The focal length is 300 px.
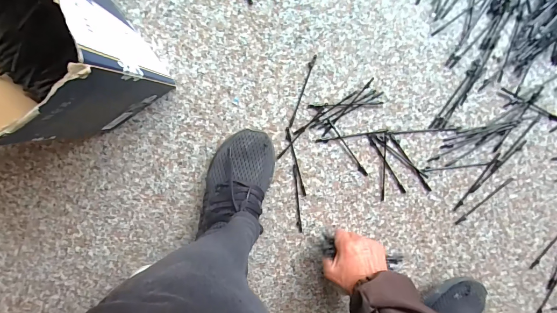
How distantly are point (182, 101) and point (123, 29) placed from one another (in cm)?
13.0

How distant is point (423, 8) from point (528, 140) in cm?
27.1

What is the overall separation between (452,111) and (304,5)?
0.285 m

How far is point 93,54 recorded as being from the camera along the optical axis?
25.9 centimetres

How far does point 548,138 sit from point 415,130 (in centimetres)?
21.5

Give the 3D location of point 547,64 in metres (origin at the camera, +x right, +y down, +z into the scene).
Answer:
(0.417, -0.142, 0.465)

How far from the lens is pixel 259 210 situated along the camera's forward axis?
1.466 ft

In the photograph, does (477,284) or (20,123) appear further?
(477,284)

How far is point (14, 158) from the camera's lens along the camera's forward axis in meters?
0.478

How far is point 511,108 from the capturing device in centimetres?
47.4

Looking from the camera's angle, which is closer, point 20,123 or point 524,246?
point 20,123

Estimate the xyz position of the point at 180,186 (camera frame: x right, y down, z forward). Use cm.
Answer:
(-16.1, 4.9, 49.5)

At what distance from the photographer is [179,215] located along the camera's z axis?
1.649ft

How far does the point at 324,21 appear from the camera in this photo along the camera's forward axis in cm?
45.4

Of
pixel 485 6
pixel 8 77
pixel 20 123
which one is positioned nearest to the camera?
pixel 20 123

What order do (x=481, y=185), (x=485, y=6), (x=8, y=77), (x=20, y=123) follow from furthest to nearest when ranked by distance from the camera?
(x=481, y=185) → (x=485, y=6) → (x=8, y=77) → (x=20, y=123)

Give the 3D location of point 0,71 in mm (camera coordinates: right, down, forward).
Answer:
(-317, -97, 342)

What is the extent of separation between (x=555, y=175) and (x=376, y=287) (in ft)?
1.235

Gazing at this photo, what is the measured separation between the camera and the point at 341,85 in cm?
47.0

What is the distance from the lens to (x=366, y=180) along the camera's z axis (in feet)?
1.628

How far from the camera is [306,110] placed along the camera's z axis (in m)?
0.477

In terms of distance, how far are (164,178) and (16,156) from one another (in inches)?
9.21

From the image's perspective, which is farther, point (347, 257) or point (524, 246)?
point (524, 246)
